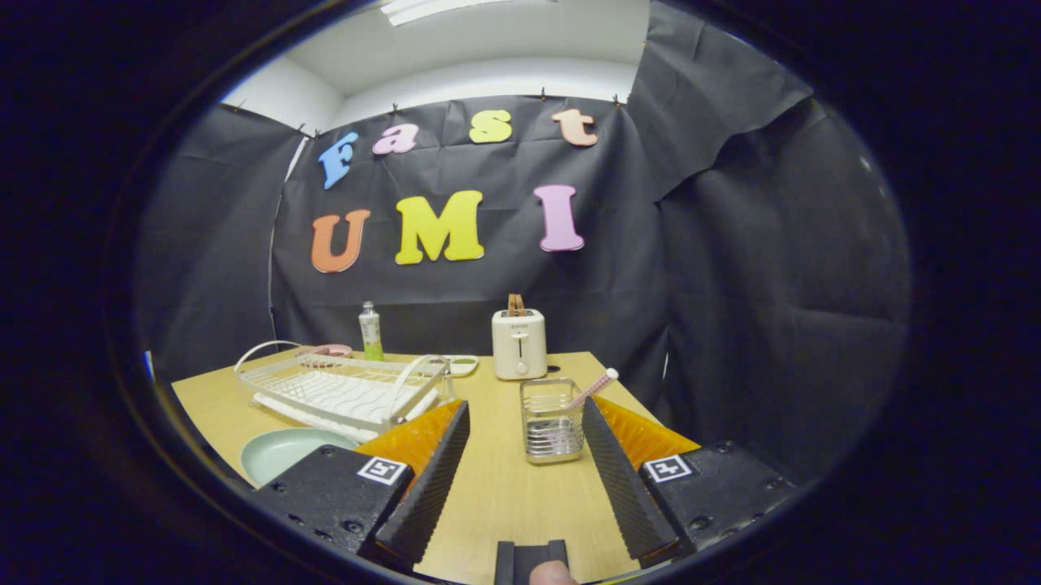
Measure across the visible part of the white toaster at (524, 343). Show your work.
Actual size ≈ 11.0 cm
Edge pixels: (493, 345), (545, 343)
Size in the image = √((545 − 493)² + (345 − 343)²) = 52 px
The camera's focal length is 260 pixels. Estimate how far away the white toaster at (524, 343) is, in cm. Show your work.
Depth = focal length × actual size / size in the image = 260 × 11.0 / 52 = 55.0 cm
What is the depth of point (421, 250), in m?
0.861
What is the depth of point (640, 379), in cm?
90.1
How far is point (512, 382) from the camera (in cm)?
55.6
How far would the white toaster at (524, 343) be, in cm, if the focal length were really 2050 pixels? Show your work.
Depth = focal length × actual size / size in the image = 2050 × 11.0 / 52 = 433.7 cm
